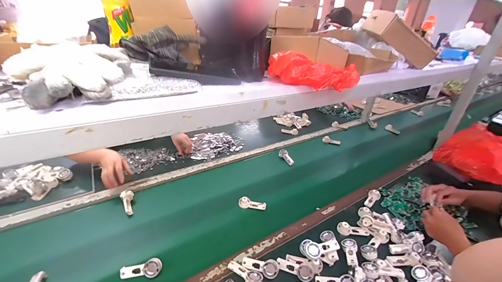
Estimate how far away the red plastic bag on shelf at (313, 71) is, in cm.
49.7
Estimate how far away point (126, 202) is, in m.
0.733
